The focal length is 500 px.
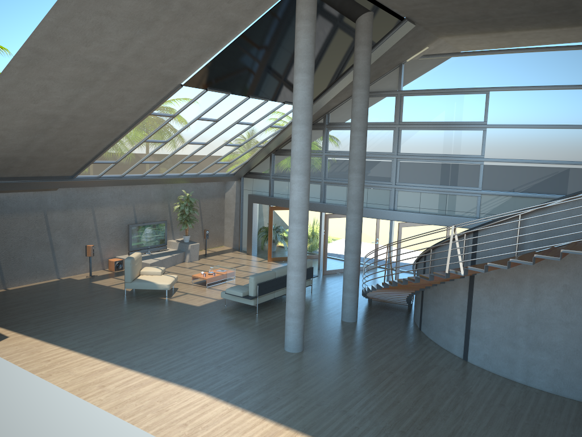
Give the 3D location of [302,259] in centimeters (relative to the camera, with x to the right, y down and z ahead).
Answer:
(21, 79, 964)

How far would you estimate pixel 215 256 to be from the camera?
1843 cm

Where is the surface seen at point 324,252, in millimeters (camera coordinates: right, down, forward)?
(1064, 1082, 16132)

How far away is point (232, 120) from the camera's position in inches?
545

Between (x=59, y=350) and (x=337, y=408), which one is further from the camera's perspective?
(x=59, y=350)

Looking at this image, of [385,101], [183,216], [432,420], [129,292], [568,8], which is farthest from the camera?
[183,216]

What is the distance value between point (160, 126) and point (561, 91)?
1005 centimetres

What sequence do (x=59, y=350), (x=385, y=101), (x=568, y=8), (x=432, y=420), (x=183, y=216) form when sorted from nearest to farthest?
1. (x=432, y=420)
2. (x=59, y=350)
3. (x=568, y=8)
4. (x=385, y=101)
5. (x=183, y=216)

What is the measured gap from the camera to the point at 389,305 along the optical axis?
520 inches

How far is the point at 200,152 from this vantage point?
50.0ft

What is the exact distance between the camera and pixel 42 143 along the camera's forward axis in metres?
11.1

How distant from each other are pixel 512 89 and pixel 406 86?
9.52 ft

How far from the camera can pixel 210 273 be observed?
48.3 ft

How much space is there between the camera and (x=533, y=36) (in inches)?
524

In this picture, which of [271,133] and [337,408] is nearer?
[337,408]

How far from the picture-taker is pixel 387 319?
39.5 ft

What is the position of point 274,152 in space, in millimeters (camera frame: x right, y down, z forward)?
(-597, -2360, 17961)

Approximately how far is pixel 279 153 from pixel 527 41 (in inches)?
328

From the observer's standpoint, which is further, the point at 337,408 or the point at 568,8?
the point at 568,8

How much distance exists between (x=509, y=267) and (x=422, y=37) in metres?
7.98

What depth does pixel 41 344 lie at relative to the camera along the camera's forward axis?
9.82 meters

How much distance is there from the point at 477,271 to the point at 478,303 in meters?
1.35

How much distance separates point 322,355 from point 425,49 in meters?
9.27
